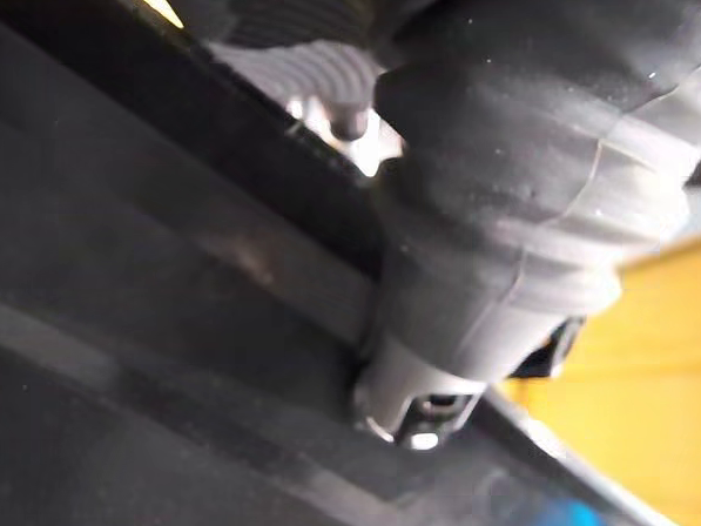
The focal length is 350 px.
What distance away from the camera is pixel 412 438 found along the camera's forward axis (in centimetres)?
7.6

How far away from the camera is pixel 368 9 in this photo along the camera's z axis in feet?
0.222

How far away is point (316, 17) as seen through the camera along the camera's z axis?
0.346 ft

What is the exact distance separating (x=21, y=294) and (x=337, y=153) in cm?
8.5

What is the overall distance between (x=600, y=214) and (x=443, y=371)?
37mm

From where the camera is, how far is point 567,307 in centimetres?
6.0

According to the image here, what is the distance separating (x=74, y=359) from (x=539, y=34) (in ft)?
0.391

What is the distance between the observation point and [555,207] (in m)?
0.056

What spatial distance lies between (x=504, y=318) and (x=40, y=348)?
0.109 meters

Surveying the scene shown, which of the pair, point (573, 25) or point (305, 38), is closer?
point (573, 25)

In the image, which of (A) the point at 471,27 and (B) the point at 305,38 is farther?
(B) the point at 305,38

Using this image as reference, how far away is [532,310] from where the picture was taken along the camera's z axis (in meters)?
0.060

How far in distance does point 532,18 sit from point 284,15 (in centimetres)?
7.9

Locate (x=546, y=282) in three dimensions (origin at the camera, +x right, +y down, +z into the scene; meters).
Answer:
(0.033, 0.003, 0.058)

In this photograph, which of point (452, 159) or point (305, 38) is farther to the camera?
point (305, 38)

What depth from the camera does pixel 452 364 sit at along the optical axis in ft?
0.207

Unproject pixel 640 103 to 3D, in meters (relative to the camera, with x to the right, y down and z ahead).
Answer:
(0.043, -0.024, 0.052)

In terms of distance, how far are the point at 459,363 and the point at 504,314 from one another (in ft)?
0.039

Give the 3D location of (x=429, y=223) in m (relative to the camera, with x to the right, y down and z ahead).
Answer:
(0.014, -0.007, 0.062)

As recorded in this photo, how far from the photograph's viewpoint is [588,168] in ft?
0.179

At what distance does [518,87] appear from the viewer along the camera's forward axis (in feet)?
0.181
